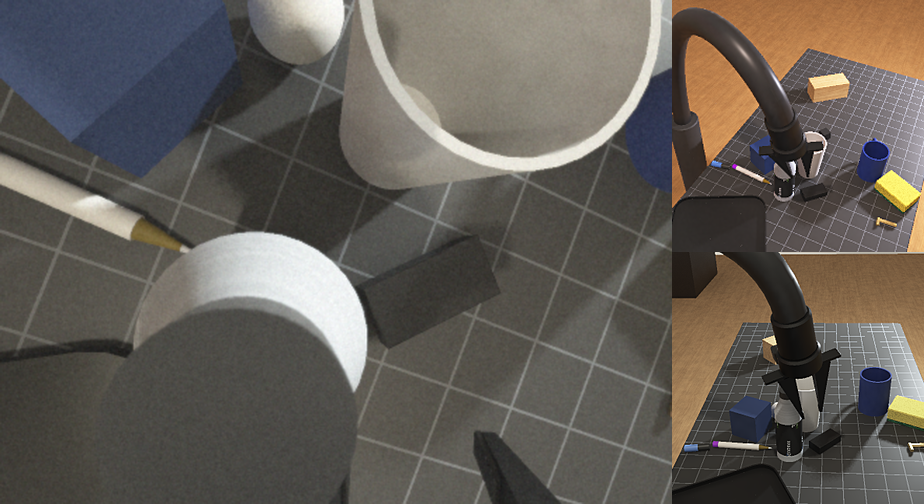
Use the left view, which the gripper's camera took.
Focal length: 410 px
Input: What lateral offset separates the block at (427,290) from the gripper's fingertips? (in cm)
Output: Right: 1.7 cm
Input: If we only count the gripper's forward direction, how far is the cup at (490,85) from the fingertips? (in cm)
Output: 8.6 cm
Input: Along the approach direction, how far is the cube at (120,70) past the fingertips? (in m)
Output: 0.041 m
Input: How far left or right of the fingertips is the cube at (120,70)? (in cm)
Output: Left: 8.6 cm
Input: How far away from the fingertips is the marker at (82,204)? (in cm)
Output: 15.9 cm
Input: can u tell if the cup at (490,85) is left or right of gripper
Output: Right
